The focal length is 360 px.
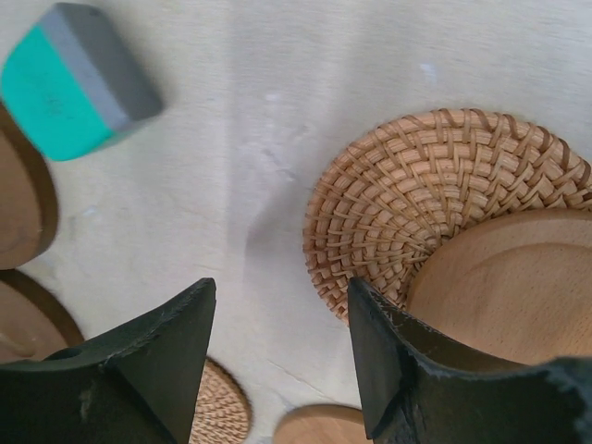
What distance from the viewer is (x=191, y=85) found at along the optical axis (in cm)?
13.6

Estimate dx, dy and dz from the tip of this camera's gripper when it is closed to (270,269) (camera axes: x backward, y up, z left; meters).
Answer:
(-0.017, 0.005, 0.006)

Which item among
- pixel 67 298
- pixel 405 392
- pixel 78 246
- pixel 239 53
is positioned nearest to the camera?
pixel 405 392

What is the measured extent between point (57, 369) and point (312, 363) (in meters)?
0.150

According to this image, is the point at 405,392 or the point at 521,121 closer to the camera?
the point at 405,392

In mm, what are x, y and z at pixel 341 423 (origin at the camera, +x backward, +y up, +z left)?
(-191, -106, -22)

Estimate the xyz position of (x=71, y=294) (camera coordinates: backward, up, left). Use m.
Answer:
(-0.215, -0.042, 0.138)

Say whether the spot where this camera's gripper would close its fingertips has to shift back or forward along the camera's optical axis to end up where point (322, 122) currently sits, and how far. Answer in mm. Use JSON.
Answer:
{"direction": "back", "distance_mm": 19}

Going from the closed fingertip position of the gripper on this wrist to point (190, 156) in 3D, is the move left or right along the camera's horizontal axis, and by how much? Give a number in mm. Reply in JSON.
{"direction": "left", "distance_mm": 38}

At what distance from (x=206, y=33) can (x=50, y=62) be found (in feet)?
0.183

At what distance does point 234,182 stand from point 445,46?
90mm

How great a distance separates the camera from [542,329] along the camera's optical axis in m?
0.126

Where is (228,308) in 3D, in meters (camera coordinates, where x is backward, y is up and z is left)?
(-0.184, -0.043, 0.037)

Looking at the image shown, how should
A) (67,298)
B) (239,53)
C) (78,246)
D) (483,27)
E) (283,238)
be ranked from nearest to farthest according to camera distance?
(483,27) < (239,53) < (283,238) < (78,246) < (67,298)

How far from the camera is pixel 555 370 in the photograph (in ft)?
0.116

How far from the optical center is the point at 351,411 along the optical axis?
0.629 feet

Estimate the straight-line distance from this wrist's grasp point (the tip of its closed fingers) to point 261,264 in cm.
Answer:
2.1

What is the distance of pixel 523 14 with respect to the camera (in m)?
0.100

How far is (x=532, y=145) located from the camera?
11.0 centimetres

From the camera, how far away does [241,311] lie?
7.18 inches

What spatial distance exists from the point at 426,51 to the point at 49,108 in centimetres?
13.6

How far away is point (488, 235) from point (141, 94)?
0.134 metres

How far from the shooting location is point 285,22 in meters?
0.118

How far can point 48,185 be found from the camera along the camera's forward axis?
176 millimetres

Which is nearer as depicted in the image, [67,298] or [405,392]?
[405,392]

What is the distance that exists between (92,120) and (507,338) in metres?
0.172
